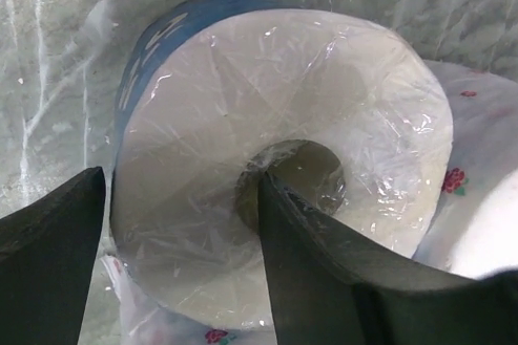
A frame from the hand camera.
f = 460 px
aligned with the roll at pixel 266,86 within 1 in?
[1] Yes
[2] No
[2] No
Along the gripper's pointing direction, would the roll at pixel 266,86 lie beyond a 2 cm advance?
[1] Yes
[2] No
[2] No
